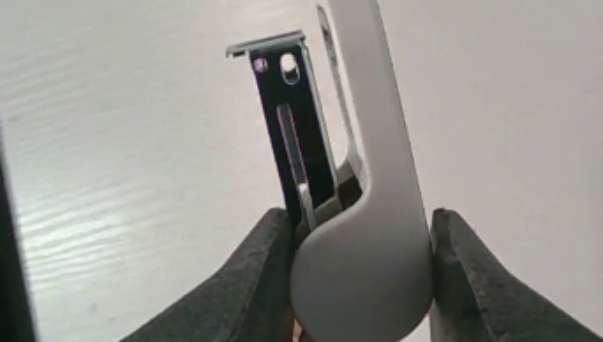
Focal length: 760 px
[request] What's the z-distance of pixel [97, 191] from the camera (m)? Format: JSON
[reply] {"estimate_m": 0.323}
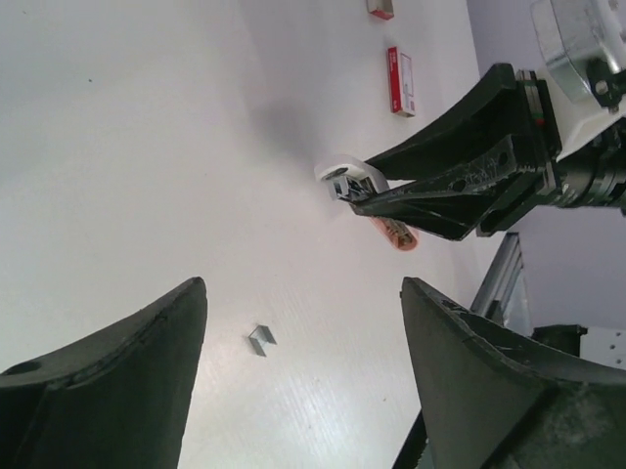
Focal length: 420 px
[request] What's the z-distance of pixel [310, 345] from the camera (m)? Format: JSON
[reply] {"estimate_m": 0.329}
